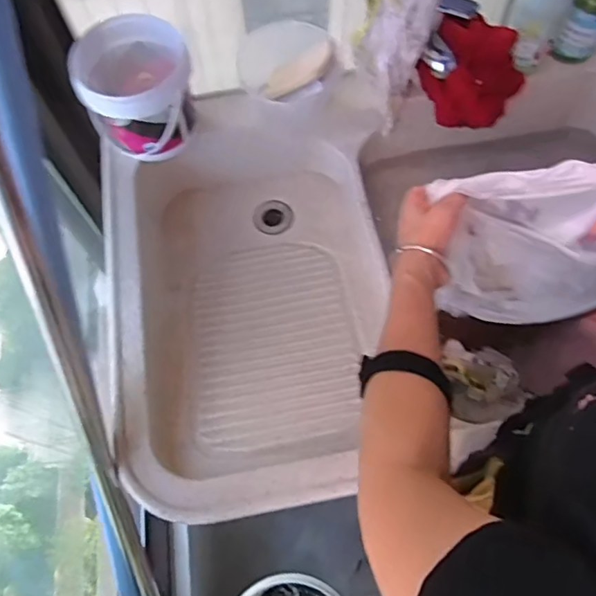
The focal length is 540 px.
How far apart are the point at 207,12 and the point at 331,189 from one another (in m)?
0.362

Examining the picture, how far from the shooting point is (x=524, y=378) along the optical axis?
30.99 inches

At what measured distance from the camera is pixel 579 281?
579 mm

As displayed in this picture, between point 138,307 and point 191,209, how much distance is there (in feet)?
0.768

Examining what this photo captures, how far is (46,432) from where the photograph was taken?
39.32 inches

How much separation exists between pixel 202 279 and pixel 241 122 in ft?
0.803

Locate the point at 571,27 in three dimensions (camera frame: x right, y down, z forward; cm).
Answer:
(39.1, -38.8, 75.9)

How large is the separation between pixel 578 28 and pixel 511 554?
78.0 cm

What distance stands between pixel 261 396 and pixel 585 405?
459 millimetres

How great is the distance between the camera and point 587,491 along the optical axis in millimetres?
231

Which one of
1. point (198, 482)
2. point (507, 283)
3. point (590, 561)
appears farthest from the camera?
point (507, 283)

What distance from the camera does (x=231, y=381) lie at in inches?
27.74

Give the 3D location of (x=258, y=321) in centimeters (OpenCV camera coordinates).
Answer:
(-5.6, 3.2, 76.3)

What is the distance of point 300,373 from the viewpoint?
27.80 inches

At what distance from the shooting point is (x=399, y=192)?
93.3cm

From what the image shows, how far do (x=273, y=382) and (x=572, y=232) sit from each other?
386mm

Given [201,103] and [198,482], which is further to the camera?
[201,103]

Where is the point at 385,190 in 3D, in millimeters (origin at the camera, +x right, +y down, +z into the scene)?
(151, -188, 929)

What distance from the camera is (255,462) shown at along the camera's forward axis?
2.086ft

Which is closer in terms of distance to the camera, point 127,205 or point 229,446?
point 229,446

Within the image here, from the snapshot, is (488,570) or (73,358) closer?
(488,570)

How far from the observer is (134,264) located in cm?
70.6

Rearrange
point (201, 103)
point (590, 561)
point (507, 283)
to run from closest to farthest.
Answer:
point (590, 561) → point (507, 283) → point (201, 103)
